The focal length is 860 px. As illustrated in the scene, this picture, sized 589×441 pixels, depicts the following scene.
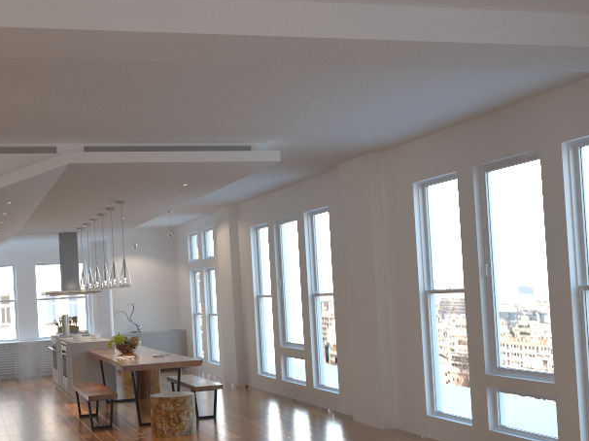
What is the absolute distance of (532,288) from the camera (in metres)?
6.59

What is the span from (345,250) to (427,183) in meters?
1.47

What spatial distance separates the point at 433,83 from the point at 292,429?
4262 mm

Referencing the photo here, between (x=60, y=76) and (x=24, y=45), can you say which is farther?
(x=60, y=76)

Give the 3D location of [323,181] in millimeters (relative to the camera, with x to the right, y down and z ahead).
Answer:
(322, -447, 9962)

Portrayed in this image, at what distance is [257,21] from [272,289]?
306 inches

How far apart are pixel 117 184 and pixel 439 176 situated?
3.03m

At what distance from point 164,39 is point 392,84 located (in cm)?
204

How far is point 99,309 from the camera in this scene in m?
16.4

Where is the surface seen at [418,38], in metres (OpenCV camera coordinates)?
(0.61, -0.90, 4.39)

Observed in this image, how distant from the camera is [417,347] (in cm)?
803

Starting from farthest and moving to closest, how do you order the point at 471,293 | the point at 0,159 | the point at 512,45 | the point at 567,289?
the point at 471,293 → the point at 0,159 → the point at 567,289 → the point at 512,45

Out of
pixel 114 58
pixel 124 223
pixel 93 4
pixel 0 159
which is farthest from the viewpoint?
pixel 124 223

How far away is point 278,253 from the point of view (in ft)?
37.8

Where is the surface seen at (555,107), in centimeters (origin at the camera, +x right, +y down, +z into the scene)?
(180, -78, 620)

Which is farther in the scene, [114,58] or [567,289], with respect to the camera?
[567,289]

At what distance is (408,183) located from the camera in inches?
320

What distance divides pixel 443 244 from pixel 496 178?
1.01 m

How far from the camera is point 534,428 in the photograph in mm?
6589

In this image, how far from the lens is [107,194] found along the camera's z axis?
9062 millimetres

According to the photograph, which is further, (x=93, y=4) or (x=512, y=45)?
(x=512, y=45)

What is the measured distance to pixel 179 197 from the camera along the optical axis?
978cm

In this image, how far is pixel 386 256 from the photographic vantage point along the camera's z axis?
8.56 meters
